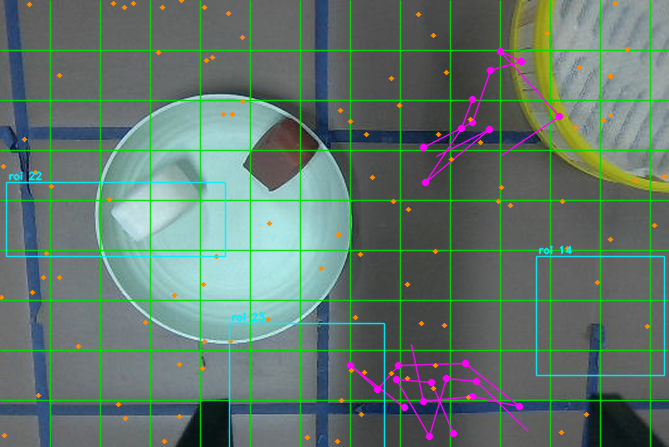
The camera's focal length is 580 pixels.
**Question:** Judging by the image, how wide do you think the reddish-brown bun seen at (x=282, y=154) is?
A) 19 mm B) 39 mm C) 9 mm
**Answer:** B

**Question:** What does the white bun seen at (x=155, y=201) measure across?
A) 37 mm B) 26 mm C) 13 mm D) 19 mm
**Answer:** A

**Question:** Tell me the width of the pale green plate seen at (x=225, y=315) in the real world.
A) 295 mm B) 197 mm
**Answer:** B

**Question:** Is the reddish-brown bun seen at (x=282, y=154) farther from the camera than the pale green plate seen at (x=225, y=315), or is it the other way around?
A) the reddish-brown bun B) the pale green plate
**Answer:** B

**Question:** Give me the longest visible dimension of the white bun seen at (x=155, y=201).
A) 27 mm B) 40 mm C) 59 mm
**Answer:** C

